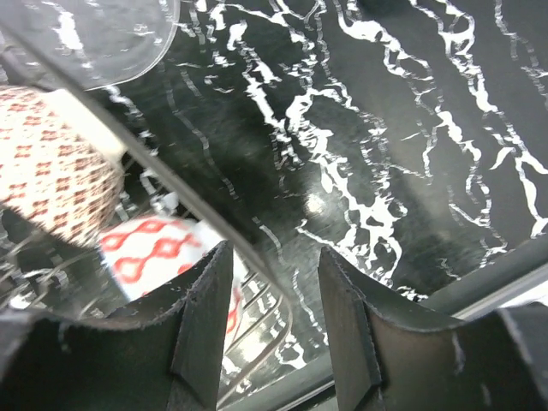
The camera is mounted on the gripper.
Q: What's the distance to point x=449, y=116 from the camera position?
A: 281 mm
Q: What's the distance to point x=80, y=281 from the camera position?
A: 308 mm
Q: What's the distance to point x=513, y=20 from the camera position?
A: 268 mm
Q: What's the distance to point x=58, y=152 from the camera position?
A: 179 mm
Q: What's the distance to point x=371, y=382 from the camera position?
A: 66 mm
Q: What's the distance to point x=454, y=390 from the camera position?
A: 42 mm
